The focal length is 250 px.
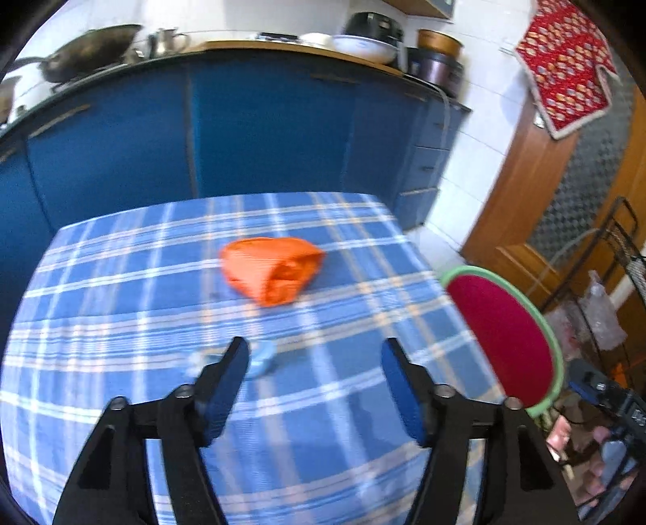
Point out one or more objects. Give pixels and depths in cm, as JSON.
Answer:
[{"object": "blue plaid table", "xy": [121, 307], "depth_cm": 18.9}, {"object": "small pale scrap", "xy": [261, 359], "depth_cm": 16.4}, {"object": "orange bag", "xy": [272, 267], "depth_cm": 19.7}]

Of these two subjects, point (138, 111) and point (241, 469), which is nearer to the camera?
point (241, 469)

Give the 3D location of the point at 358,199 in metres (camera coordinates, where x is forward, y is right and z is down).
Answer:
(0.377, 0.065, -0.121)

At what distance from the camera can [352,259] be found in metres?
0.276

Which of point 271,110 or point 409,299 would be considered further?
point 271,110

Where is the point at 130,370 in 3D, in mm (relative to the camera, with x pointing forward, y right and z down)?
(152, -154, 78)

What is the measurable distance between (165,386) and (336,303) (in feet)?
0.546

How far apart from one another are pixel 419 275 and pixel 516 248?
110.9 centimetres

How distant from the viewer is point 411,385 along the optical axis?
0.073 meters

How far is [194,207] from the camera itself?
0.313 m

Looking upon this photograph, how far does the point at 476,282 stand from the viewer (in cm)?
34.4

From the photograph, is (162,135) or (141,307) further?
(162,135)

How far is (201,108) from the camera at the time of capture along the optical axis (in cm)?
38.8

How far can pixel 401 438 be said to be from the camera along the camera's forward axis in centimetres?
14.8

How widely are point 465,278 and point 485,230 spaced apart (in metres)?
0.989

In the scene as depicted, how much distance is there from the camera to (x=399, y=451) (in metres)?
0.141

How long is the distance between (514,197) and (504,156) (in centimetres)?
21.3

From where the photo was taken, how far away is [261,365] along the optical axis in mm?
165
